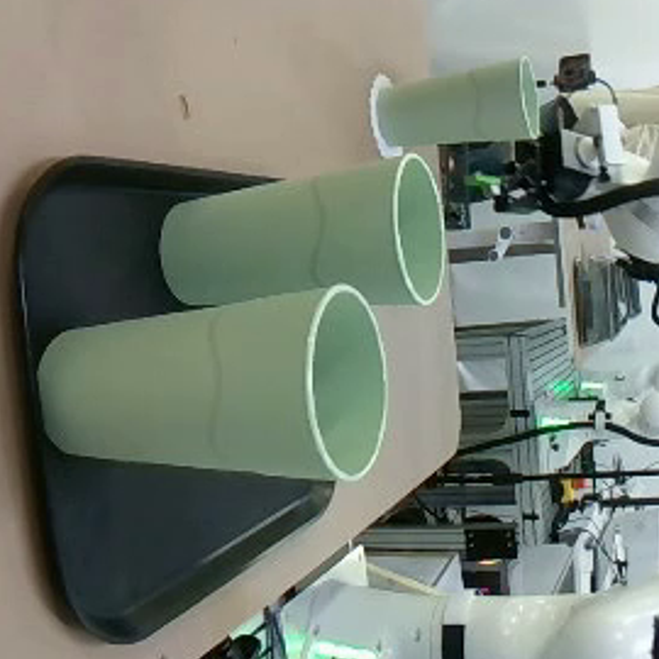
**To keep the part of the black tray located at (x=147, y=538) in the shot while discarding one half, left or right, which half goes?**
Right

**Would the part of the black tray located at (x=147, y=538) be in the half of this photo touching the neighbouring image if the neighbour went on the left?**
Yes

